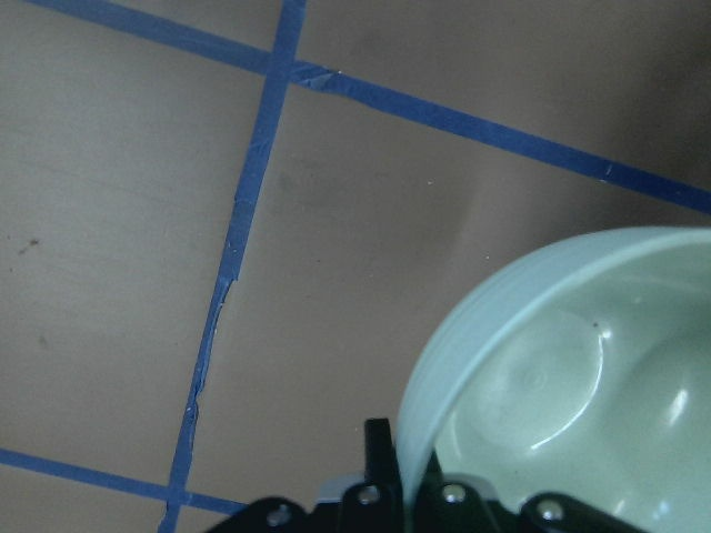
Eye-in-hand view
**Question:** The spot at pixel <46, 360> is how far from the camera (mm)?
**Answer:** roughly 268 millimetres

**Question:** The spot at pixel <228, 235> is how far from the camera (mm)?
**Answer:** roughly 250 millimetres

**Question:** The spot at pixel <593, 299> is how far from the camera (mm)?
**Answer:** roughly 182 millimetres

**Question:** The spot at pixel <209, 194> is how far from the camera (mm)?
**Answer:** roughly 244 millimetres

